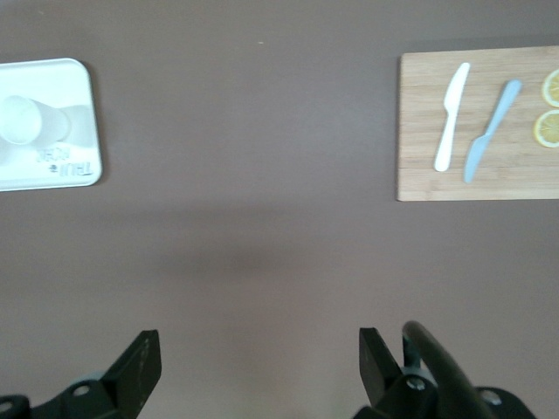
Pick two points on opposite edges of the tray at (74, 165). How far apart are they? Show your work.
True size ≈ 22.3 cm
Opposite edges: (43, 60), (51, 188)
Size in the image = √((51 - 43)² + (188 - 60)²) = 128 px
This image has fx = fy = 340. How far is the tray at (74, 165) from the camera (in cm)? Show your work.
Distance = focal length × true size / size in the image = 340 × 22.3 / 128 = 59.2 cm
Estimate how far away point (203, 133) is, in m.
0.59
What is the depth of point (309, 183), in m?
0.59
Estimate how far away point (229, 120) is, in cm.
58.2
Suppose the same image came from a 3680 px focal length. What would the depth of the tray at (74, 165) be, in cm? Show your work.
Distance = focal length × true size / size in the image = 3680 × 22.3 / 128 = 641.1 cm
